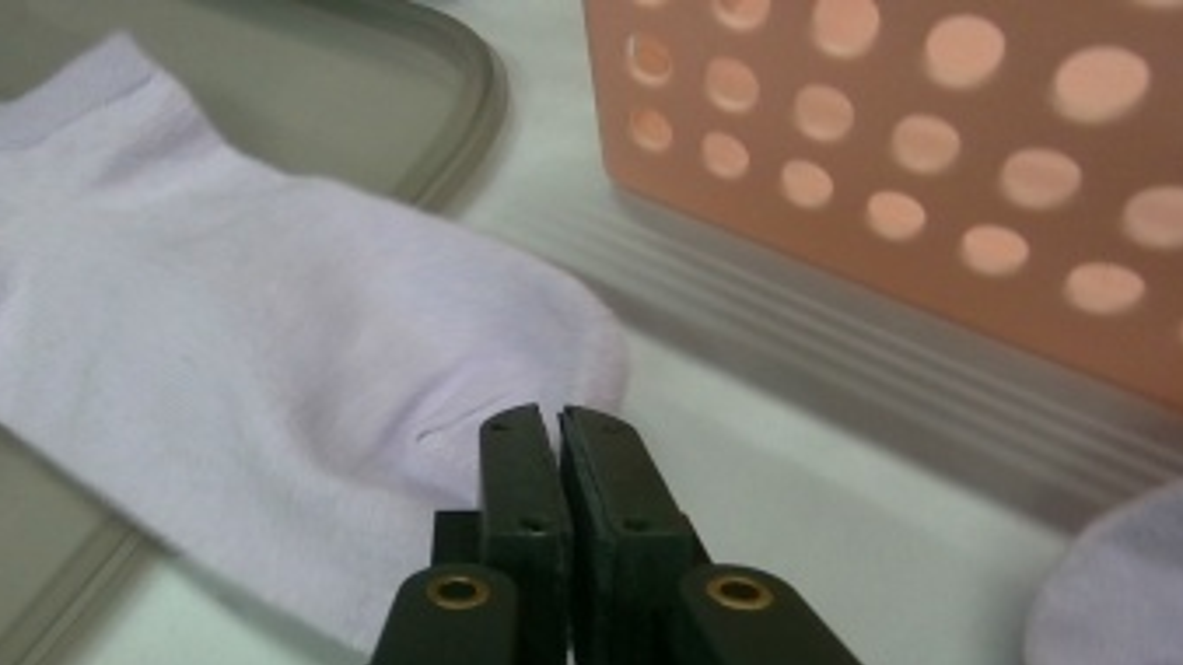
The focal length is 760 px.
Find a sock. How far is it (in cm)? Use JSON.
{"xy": [243, 337], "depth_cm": 13.8}
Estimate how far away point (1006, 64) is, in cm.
9.1
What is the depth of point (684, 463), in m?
0.13
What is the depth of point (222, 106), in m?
0.20
